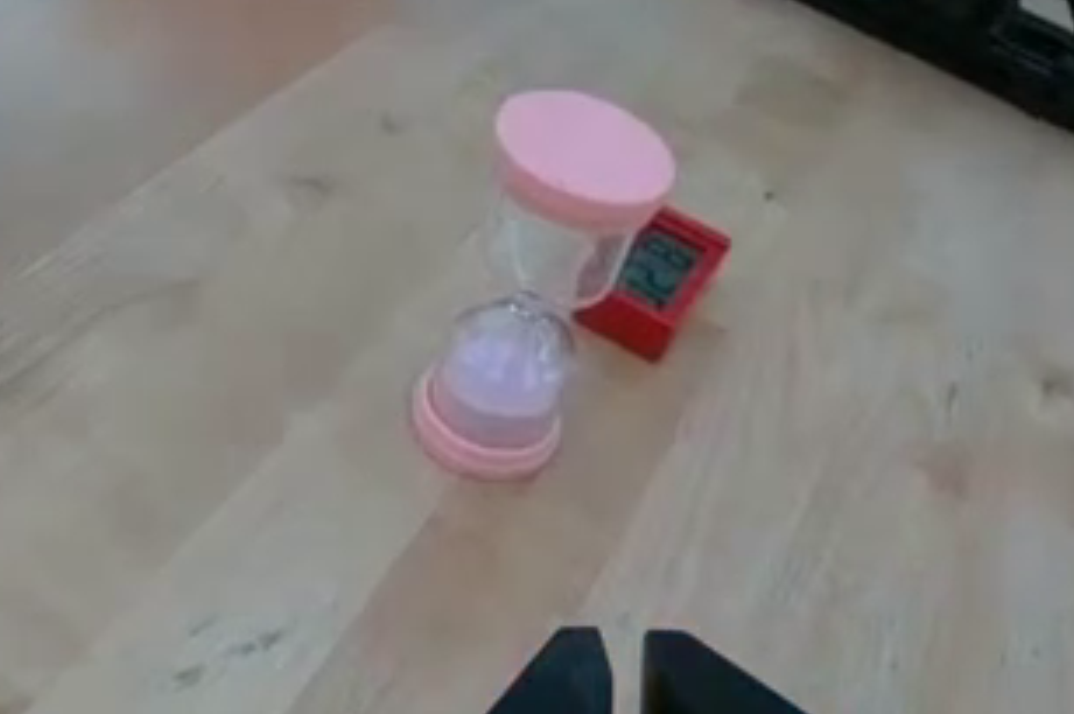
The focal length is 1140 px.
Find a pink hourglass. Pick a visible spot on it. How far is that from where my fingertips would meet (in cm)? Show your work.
Where the fingertips would meet: at (622, 668), depth ≈ 11.0 cm
Pink hourglass: at (589, 166), depth ≈ 25.8 cm
Forward = object depth - fingertip depth = 25.8 - 11.0 = 14.8 cm
Right of the fingertips ≈ 0.6 cm
Down from the fingertips ≈ -8.8 cm
Distance = √(forward² + right² + down²) = √(14.8² + 0.6² + (-8.8)²) = 17.2 cm
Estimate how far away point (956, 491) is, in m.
0.369
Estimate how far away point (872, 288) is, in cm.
43.3
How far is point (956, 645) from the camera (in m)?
0.326
